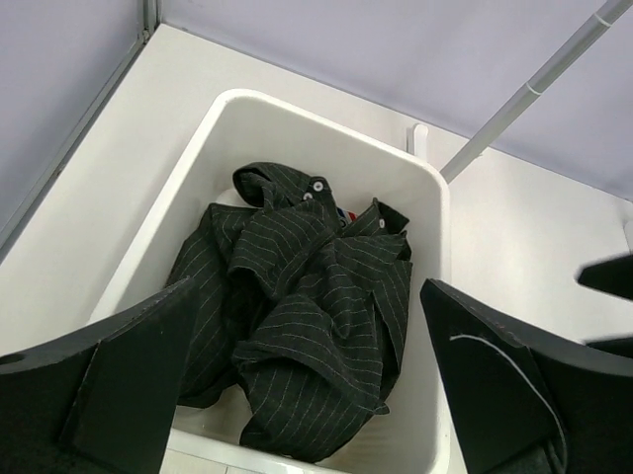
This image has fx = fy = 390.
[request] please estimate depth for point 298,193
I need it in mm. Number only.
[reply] 457
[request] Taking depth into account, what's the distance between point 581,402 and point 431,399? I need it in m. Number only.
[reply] 0.266
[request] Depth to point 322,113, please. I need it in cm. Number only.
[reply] 70.2
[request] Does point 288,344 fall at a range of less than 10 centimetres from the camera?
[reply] no
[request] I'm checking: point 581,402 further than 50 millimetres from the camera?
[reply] yes
